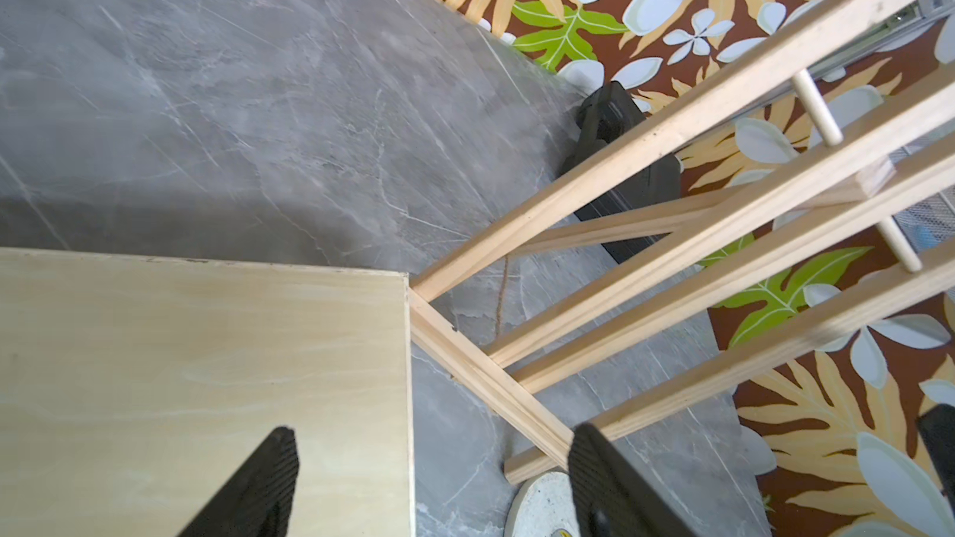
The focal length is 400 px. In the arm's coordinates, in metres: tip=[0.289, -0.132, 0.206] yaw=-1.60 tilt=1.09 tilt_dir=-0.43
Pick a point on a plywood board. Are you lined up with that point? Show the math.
Plywood board: at (77, 387)
Going straight down, the gripper lands at: (236, 450)
Offset right in the picture ≈ -0.077 m
Offset up in the picture ≈ 0.019 m
Picture right, in the arm's axes = (cos(yaw), sin(yaw)) = (cos(-1.60), sin(-1.60)) = (-0.029, -1.000)
Picture up, in the arm's axes = (-sin(yaw), cos(yaw)) = (1.000, -0.029)
Move = offset right · picture right + offset up · picture up = -0.077 · (-0.029, -1.000) + 0.019 · (1.000, -0.029) = (0.021, 0.076) m
Goal = tip + move = (0.289, -0.132) + (0.021, 0.076) = (0.310, -0.056) m
Length of the move = √(0.021² + 0.076²) = 0.079 m
Lined up (within 0.02 m)? 0.079 ≥ 0.02, so no
